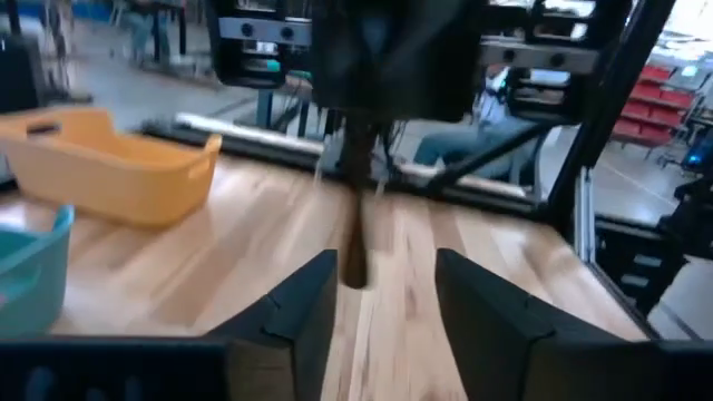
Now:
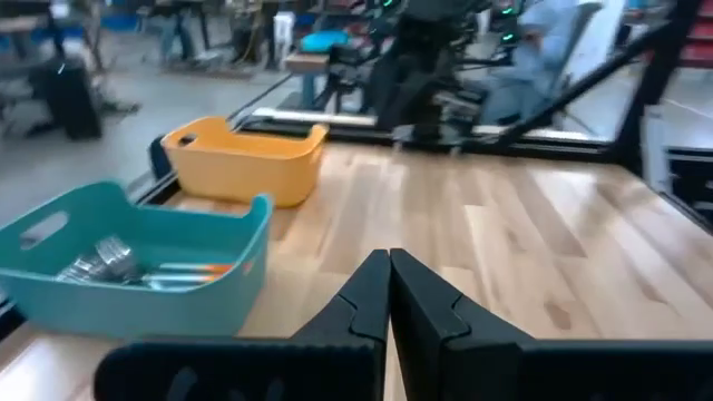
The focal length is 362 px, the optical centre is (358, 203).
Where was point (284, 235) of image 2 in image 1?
[125, 263]
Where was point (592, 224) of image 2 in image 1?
hidden
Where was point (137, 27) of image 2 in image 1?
[111, 20]
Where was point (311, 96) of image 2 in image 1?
[267, 114]
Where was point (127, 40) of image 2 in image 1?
[99, 31]
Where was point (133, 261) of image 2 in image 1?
out of view
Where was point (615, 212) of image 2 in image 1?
[536, 279]
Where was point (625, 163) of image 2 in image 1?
[556, 225]
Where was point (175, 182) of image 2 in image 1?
[13, 179]
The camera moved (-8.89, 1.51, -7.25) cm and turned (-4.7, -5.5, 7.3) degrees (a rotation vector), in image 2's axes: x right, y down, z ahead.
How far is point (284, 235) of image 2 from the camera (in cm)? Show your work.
Match in image 1: (125, 263)
Lens distortion: small
With the camera's turn undone = (125, 263) rotated by (4.7, 5.5, -7.3) degrees = (181, 256)
Shift in x = 181 - 284 = -103 px
Pixels from centre = 181 - 358 = -177 px
Depth = (focal length · move right - pixels from centre · move ahead) / shift = (362 · (-8.89) - (-177) · (-7.25)) / (-103) = (-3218.18 - 1283.25) / (-103) = -4501.43 / (-103) = 43.7 cm
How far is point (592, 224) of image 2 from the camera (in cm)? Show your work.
Match in image 1: hidden, so can't triangulate
Depth ≈ 47.5 cm
